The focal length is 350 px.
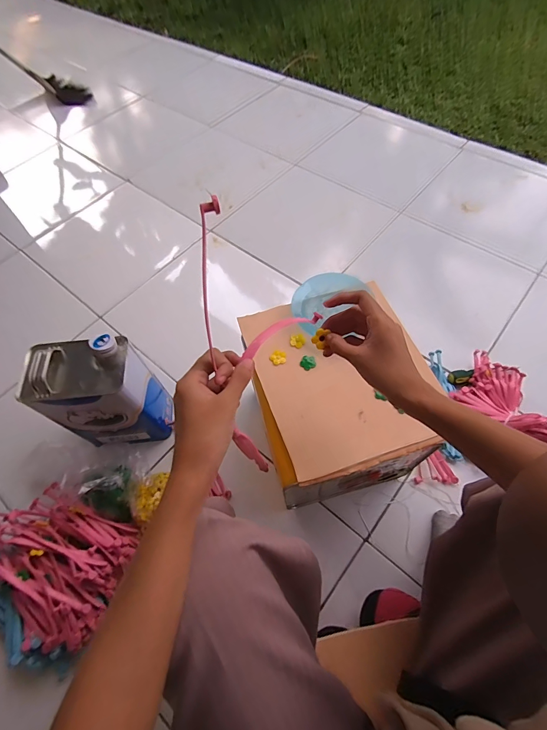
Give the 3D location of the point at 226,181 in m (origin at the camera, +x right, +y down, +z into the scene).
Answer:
(-0.146, -0.573, 1.106)

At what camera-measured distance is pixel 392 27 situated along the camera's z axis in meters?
1.94

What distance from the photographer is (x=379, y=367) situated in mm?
336

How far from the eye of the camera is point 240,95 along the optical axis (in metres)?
1.39

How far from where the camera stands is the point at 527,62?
1766 millimetres

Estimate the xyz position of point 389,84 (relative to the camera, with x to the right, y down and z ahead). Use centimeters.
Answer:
(56.9, -136.9, 173.1)

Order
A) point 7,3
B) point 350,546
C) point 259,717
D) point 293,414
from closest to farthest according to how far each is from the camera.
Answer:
point 259,717 → point 293,414 → point 350,546 → point 7,3

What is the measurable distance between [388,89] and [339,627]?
7.006 feet

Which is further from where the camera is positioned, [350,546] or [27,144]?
[27,144]

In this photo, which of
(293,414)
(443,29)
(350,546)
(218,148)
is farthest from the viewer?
(443,29)

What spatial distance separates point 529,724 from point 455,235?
99.4cm

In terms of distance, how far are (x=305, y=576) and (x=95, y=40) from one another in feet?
7.95

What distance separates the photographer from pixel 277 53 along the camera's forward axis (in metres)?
1.90

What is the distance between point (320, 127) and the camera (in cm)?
132.9

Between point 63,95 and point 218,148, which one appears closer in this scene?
point 218,148

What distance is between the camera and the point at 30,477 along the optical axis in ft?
2.29

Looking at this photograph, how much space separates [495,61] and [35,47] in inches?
90.92

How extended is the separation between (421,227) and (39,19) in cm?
227.8

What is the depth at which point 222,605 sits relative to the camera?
0.26m

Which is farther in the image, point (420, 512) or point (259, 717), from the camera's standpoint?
point (420, 512)

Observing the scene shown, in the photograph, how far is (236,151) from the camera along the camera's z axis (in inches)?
44.81

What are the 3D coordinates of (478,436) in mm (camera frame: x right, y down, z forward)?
(176, 62, 305)

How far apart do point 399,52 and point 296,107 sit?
103.7 centimetres
